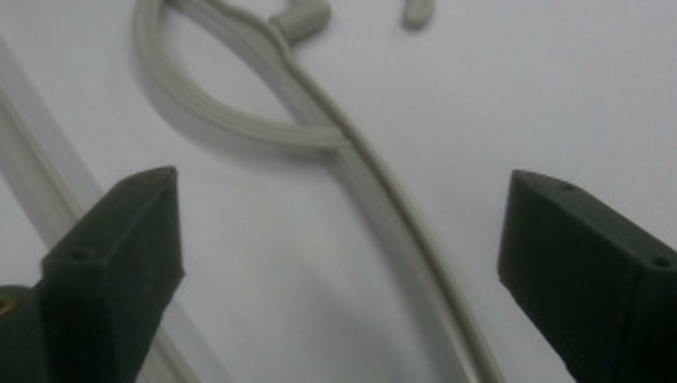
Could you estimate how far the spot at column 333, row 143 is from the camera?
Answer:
about 7 inches
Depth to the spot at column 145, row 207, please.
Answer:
about 3 inches
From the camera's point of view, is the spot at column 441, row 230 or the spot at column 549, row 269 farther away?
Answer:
the spot at column 441, row 230
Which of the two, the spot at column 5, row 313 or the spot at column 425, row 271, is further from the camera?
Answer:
the spot at column 425, row 271
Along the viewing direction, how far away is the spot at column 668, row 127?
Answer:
about 8 inches
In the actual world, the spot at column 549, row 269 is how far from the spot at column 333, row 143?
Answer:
about 4 inches
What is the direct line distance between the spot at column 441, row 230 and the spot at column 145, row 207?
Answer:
about 4 inches
